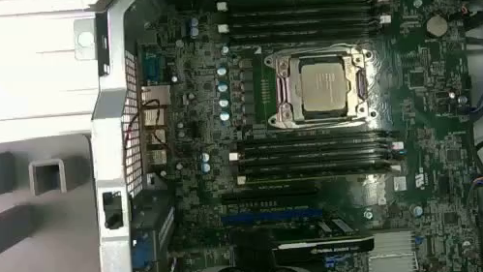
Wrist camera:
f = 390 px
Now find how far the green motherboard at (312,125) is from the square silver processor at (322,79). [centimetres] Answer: That's roughly 4.3 cm.
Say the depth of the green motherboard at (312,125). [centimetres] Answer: 35.5 cm, roughly.
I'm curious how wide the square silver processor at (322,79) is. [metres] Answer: Around 0.040 m across.
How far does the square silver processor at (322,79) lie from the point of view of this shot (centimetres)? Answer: The depth is 35.2 cm.
